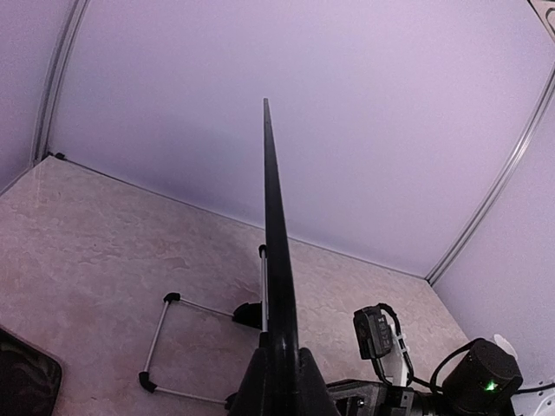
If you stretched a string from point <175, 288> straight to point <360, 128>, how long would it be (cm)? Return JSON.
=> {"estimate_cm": 50.7}
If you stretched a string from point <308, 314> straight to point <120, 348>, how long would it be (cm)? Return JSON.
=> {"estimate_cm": 32.1}
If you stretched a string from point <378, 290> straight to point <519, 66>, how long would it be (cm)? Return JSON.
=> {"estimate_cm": 77.9}
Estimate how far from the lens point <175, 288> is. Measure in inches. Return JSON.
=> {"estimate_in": 16.6}
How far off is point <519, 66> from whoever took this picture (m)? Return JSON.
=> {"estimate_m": 0.636}
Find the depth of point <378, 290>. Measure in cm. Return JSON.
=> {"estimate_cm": 70.4}
